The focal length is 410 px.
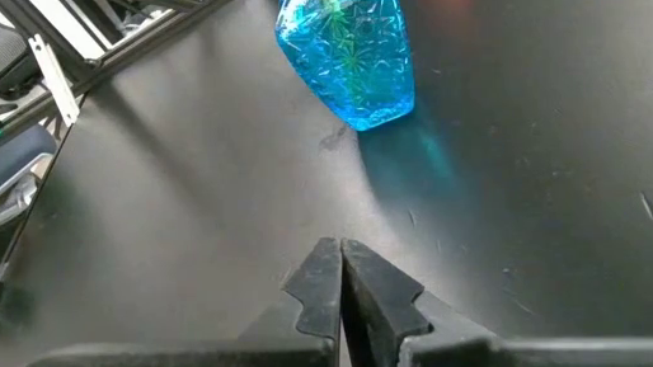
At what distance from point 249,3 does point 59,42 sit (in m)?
0.311

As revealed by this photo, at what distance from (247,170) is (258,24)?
283mm

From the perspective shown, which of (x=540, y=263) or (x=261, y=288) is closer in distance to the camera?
(x=540, y=263)

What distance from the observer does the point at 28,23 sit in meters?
0.595

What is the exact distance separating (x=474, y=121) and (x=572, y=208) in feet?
0.265

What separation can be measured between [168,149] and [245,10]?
0.287 m

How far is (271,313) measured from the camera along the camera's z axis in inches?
2.59

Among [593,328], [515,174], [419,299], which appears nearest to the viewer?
[419,299]

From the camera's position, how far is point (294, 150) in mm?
308

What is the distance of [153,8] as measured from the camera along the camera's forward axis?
27.98 inches

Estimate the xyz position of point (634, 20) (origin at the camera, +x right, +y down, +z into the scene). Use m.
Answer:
(0.180, -0.095, 0.250)

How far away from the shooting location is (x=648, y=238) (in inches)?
6.62

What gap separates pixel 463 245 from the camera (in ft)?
0.654

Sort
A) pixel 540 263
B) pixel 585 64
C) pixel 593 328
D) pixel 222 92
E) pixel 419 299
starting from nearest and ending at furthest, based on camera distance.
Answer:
pixel 419 299, pixel 593 328, pixel 540 263, pixel 585 64, pixel 222 92

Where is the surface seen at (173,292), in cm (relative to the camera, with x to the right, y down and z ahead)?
(-9.9, 7.1, 26.1)

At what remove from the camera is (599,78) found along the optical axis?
0.762 feet

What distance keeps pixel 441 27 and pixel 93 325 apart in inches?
13.45

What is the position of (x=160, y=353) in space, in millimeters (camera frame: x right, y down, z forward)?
(-14, 14, 34)

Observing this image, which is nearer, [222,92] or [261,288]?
[261,288]

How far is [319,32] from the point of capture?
21.6 cm

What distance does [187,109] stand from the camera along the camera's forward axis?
0.446m
